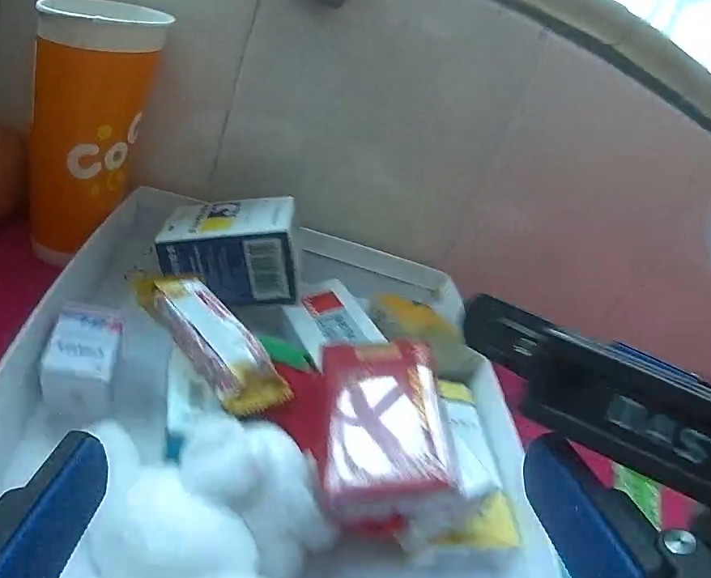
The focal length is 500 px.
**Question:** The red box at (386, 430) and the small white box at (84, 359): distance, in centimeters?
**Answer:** roughly 13.5 centimeters

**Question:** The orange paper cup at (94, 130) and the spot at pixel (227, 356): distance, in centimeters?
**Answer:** roughly 15.6 centimeters

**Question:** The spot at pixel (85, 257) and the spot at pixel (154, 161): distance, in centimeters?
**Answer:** roughly 11.0 centimeters

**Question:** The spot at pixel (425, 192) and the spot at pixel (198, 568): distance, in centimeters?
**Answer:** roughly 30.2 centimeters

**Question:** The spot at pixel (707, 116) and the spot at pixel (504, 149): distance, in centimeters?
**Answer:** roughly 25.5 centimeters

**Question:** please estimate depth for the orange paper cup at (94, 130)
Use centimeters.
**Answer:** roughly 24.2 centimeters

